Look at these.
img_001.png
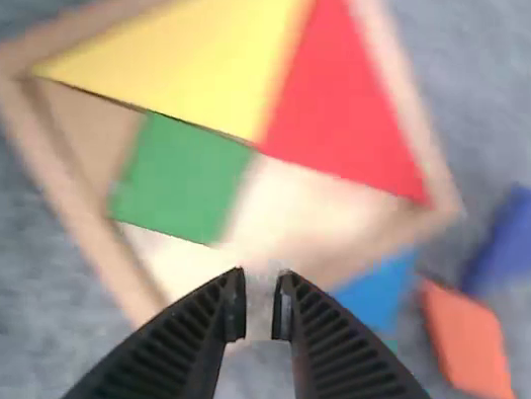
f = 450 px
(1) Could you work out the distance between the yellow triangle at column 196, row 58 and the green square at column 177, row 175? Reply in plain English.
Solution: Roughly 1.5 inches.
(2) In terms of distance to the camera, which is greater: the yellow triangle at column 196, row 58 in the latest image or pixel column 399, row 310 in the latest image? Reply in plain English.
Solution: Looks like pixel column 399, row 310 in the latest image.
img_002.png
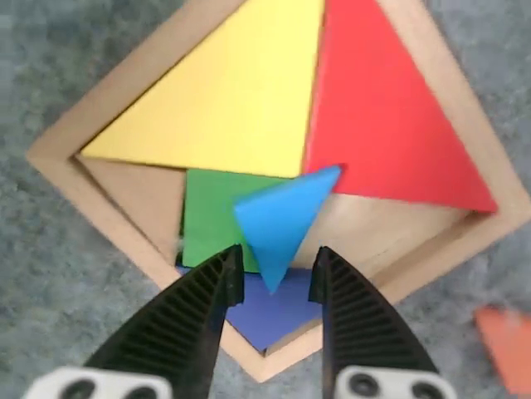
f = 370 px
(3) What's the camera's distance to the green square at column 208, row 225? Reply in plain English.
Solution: That's 5.0 inches.
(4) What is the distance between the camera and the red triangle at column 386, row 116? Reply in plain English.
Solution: Close to 4.6 inches.
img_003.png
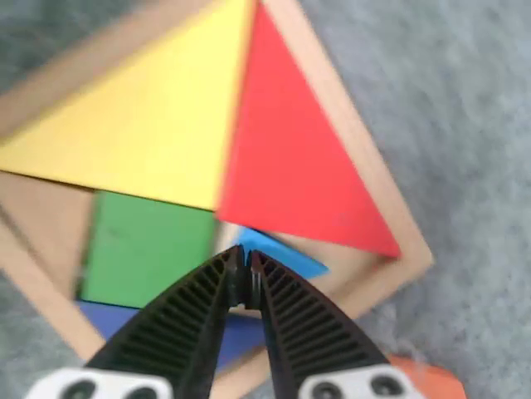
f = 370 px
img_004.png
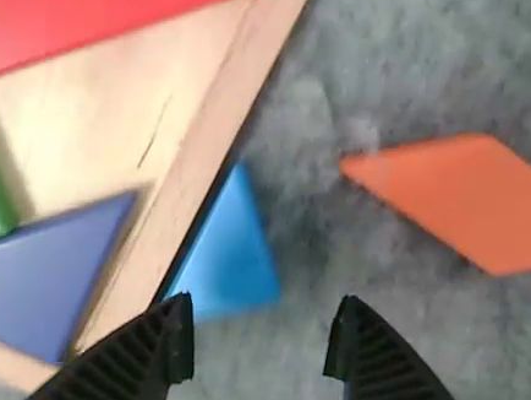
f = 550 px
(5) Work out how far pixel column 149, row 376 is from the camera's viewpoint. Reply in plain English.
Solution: 3.9 inches.
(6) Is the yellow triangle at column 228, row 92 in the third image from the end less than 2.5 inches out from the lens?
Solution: no
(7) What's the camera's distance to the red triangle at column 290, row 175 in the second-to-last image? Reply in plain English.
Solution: 4.9 inches or so.
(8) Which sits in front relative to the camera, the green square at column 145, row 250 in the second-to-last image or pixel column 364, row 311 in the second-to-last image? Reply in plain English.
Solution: It's the green square at column 145, row 250 in the second-to-last image.
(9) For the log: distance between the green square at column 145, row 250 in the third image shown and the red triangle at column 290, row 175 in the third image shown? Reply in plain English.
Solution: Approximately 2.1 inches.
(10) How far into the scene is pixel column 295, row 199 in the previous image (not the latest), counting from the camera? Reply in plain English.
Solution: Around 5.0 inches.
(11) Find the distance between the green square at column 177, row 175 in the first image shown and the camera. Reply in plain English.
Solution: 5.8 inches from the camera.
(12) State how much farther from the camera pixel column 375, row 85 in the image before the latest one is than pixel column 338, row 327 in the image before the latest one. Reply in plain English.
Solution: 1.7 inches.
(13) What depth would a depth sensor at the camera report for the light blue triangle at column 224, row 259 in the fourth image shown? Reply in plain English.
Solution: About 5.3 inches from the camera.
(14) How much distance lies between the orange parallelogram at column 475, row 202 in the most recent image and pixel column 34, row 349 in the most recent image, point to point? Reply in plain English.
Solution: ~4.4 inches
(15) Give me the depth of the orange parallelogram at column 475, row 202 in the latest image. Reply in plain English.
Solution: Estimated at 5.3 inches.
